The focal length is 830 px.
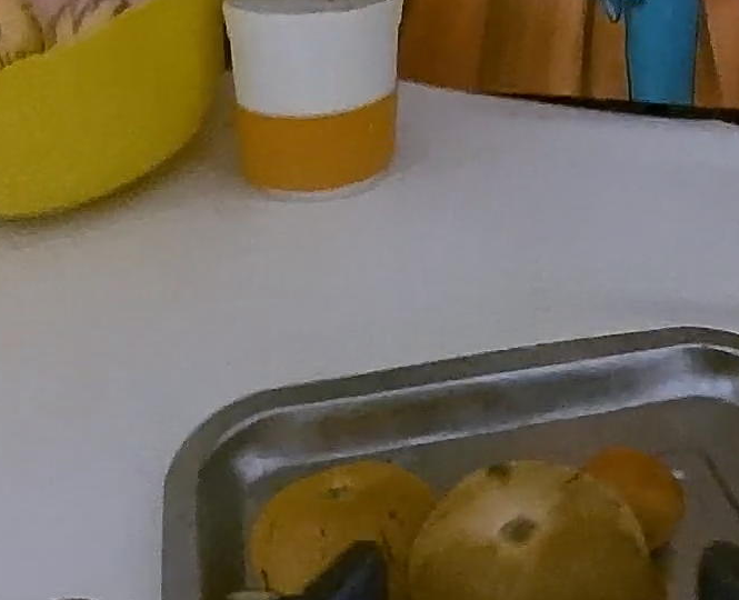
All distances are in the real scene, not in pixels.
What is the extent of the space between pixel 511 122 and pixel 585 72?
0.295 metres

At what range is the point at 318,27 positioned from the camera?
13.40 inches

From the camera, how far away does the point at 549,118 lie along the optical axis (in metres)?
0.462

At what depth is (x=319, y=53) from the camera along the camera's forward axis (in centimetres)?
34.7

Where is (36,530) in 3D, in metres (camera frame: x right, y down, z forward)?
(-0.105, 0.067, 0.234)

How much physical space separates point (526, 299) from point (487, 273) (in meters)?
0.023

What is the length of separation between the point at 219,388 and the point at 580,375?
0.402 ft

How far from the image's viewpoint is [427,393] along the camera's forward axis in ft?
0.839

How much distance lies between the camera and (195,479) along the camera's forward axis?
234 mm

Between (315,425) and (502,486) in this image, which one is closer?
(502,486)

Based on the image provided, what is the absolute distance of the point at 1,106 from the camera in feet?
1.034

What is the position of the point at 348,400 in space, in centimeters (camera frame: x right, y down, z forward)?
(-0.7, 3.1, 25.5)

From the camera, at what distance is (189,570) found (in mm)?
207

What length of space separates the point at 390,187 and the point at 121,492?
0.208m

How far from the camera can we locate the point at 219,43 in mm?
391

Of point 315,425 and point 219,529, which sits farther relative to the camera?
point 315,425

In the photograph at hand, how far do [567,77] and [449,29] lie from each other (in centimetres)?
11.6

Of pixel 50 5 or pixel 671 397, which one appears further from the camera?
pixel 50 5

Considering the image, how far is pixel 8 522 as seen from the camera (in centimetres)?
23.6

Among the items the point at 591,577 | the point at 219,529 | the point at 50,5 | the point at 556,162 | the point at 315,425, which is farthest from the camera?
the point at 556,162

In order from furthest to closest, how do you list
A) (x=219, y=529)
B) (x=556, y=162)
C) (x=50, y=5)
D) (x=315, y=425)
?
(x=556, y=162) > (x=50, y=5) > (x=315, y=425) > (x=219, y=529)

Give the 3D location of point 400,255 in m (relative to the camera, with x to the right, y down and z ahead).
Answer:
(0.013, -0.019, 0.347)

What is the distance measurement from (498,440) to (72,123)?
227 millimetres
